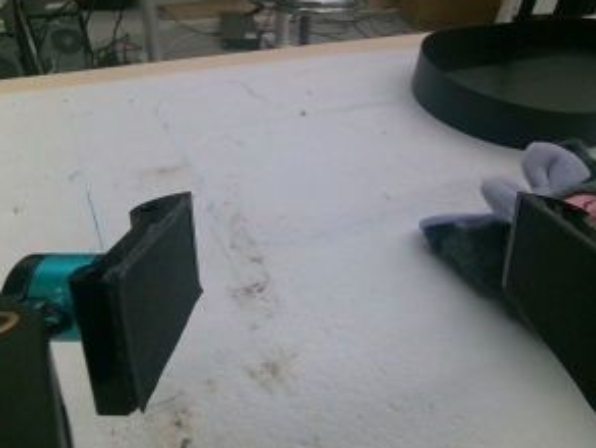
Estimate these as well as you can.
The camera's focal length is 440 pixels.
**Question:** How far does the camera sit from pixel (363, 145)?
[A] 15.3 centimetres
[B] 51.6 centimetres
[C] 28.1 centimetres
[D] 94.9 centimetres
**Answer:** C

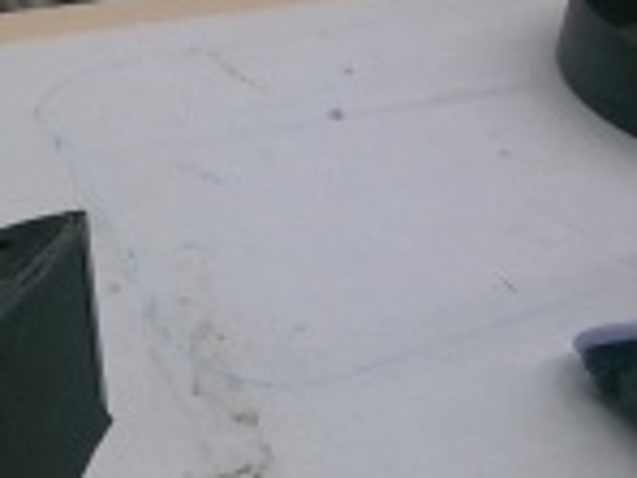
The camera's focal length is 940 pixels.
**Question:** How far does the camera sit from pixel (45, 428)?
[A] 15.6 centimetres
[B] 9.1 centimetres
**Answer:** B

